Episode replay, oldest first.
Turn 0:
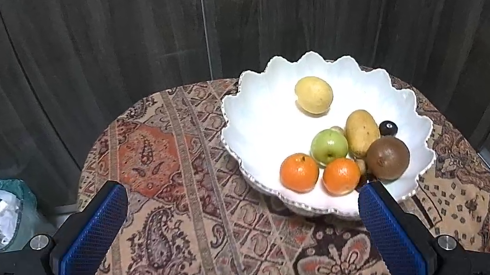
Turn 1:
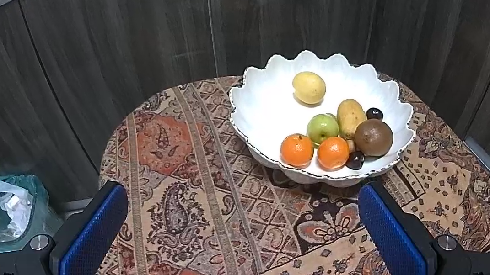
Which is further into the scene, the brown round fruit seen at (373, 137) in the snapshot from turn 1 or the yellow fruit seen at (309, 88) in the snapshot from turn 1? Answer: yellow fruit
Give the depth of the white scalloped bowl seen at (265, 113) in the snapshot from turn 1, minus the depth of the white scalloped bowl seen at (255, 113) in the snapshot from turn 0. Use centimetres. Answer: 6.1
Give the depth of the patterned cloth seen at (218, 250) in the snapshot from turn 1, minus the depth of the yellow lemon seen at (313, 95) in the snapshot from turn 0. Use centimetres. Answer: -10.3
